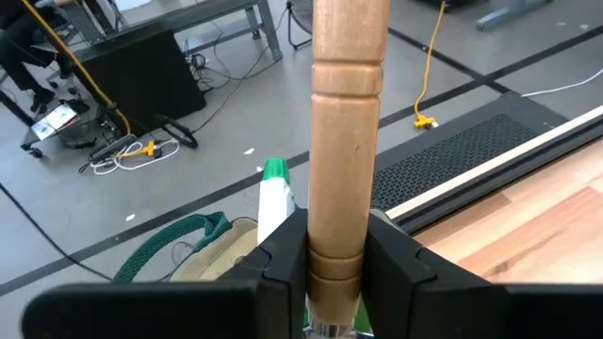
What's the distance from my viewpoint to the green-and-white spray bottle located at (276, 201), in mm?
168
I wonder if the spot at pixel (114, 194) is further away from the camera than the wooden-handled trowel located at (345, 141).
yes
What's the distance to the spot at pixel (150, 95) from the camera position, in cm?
197.6
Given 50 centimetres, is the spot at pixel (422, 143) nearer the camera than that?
no
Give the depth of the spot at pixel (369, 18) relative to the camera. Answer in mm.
65
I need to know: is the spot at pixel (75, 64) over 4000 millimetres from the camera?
no
